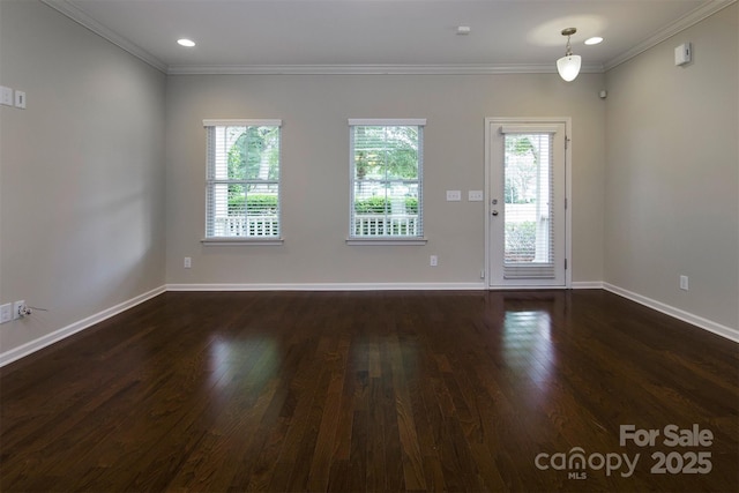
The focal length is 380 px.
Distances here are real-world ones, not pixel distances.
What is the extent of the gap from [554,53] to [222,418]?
15.1 feet

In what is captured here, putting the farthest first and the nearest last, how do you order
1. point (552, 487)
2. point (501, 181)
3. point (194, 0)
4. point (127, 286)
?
point (501, 181) > point (127, 286) > point (194, 0) > point (552, 487)

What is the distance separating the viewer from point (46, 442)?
5.21 feet

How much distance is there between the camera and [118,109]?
144 inches

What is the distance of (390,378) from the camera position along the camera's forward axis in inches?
87.0

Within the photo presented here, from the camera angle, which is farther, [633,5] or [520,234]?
[520,234]

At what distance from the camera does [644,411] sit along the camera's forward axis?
183 cm

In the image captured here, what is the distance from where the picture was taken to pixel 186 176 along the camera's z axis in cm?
455

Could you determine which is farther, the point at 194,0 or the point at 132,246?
the point at 132,246

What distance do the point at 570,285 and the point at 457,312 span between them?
1.88 m

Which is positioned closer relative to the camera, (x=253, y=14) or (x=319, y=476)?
(x=319, y=476)

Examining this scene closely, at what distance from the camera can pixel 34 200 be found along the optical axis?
8.87 ft

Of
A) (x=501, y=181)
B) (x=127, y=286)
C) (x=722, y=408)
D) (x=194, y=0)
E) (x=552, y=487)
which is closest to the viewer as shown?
(x=552, y=487)

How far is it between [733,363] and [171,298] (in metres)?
4.91

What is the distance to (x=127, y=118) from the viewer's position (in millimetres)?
3809

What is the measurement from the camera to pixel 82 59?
319 cm

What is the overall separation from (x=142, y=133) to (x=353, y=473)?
415cm

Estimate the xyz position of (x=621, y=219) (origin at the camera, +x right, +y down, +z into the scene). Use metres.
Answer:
(2.85, -0.30, 4.26)

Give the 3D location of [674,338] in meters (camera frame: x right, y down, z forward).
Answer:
(2.34, 0.71, 2.89)

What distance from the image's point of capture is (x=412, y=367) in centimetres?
236

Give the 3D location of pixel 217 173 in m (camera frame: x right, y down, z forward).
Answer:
(-1.84, -0.88, 4.57)

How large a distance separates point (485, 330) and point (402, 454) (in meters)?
1.77

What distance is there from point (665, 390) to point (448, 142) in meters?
3.28
